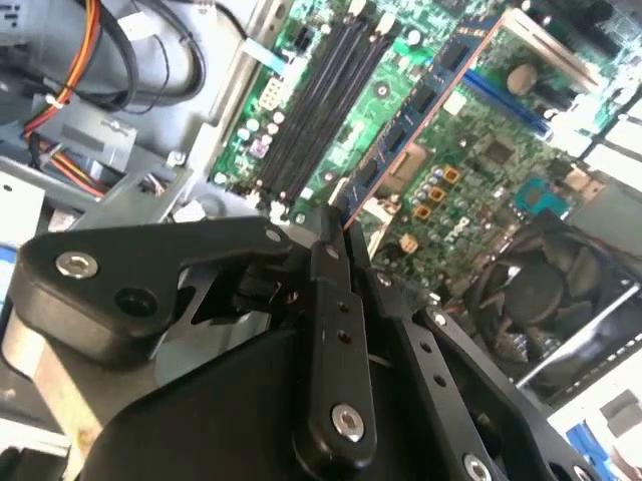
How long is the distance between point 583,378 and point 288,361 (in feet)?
0.71

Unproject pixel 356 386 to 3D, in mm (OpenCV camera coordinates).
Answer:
(6, 26, 70)

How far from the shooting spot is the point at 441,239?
345 millimetres

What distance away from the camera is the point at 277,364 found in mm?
77

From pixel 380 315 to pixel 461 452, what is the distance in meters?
0.04

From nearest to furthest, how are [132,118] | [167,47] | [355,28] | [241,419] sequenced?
[241,419]
[355,28]
[167,47]
[132,118]

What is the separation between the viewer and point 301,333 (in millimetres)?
87

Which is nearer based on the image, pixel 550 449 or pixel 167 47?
pixel 550 449

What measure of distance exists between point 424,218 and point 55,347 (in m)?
0.30

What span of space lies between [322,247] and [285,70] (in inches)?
6.85

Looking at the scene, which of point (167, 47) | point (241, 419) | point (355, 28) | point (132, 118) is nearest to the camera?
point (241, 419)

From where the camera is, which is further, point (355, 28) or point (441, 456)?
point (355, 28)

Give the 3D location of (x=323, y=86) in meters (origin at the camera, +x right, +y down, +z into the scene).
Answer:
(0.002, -0.106, 0.274)

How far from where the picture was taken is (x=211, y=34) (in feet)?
0.90

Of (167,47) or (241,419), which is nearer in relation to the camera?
(241,419)

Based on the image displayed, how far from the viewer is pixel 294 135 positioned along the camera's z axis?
11.41 inches

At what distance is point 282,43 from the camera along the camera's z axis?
0.868 ft

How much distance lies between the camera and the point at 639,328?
20.8 cm

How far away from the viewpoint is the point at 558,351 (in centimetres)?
22.1

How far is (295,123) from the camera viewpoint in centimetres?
28.5

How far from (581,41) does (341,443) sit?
0.32 meters

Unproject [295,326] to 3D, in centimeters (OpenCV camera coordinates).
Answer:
(-0.6, 2.0, 9.3)

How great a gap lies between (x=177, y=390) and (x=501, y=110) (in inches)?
11.83
